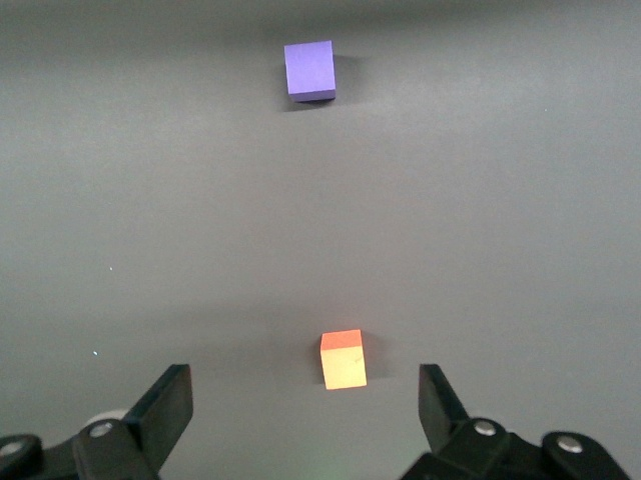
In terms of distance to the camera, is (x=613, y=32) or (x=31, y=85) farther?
(x=31, y=85)

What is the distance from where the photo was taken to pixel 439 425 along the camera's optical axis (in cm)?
12.3

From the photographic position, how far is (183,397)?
5.80 inches

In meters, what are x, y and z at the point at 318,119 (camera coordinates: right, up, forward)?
(-0.006, 0.177, 0.561)

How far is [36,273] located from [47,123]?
0.792ft

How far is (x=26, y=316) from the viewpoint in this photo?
0.641 meters

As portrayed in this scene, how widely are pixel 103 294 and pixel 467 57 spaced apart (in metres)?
0.661

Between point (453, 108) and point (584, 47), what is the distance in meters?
0.190

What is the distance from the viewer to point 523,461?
9.9 centimetres

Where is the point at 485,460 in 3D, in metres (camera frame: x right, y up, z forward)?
(0.039, -0.053, 0.093)

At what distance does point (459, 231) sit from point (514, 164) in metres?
0.123

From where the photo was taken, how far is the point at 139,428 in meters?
0.114

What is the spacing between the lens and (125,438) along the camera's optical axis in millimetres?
103

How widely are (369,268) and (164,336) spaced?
13.84 inches

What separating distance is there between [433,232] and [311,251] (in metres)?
0.184

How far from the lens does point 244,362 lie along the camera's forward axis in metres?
0.632

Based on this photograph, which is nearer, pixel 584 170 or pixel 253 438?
pixel 584 170

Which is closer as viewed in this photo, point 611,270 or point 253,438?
point 611,270

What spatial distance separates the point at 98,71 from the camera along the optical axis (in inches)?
22.32

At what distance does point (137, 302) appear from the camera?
2.051ft

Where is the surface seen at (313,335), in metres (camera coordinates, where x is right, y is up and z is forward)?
(-0.015, -0.150, 0.617)
